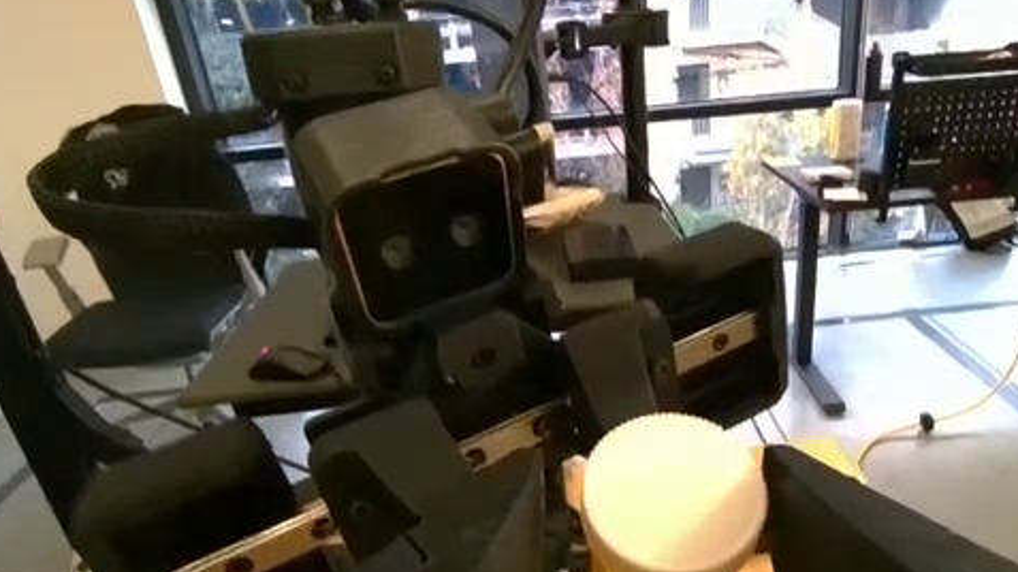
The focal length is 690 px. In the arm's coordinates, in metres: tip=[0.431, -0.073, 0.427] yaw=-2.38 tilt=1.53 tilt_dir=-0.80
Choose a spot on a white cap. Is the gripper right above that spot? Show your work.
White cap: pixel (673, 511)
Going straight down, the gripper lands at: (665, 472)
Error right in the picture ≈ 0.000 m
Error up in the picture ≈ -0.011 m
Picture right, in the arm's axes = (cos(yaw), sin(yaw)) = (cos(-2.38), sin(-2.38)) = (-0.724, -0.690)
Picture up, in the arm's axes = (-sin(yaw), cos(yaw)) = (0.690, -0.724)
Move = error right × picture right + error up × picture up = 0.000 × (-0.724, -0.690) + (-0.011) × (0.690, -0.724) = (-0.008, 0.008) m
Goal = tip + move = (0.431, -0.073) + (-0.008, 0.008) = (0.423, -0.065) m
Distance to move = √((-0.008)² + 0.008²) = 0.011 m
Lined up (within 0.02 m)? 0.011 < 0.02, so yes
